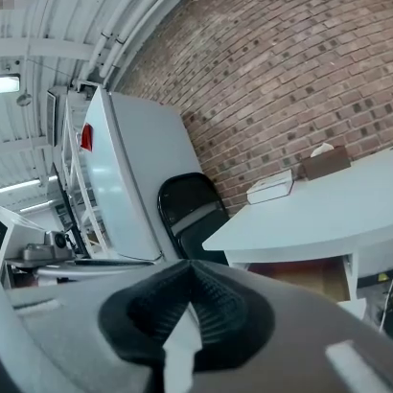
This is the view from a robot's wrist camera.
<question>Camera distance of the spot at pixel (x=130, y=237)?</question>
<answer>approximately 25.4 in</answer>
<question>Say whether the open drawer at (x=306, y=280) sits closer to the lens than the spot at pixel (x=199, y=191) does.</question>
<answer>yes</answer>
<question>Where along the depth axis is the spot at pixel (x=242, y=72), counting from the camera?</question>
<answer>approximately 27.1 in</answer>
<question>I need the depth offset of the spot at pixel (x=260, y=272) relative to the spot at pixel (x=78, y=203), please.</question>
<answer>approximately -41.2 in</answer>
